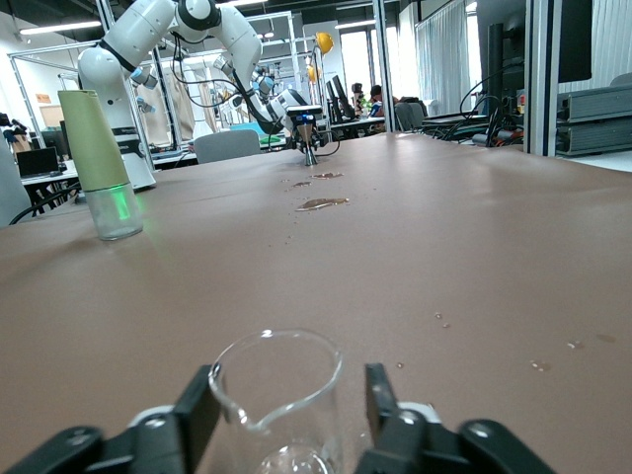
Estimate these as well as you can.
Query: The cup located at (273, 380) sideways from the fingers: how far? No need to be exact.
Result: 8 mm to the left, roughly.
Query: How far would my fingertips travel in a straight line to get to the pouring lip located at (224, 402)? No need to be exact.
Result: 34 mm from the fingertips.
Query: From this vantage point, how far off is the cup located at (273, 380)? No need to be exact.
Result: 157 mm from the camera.
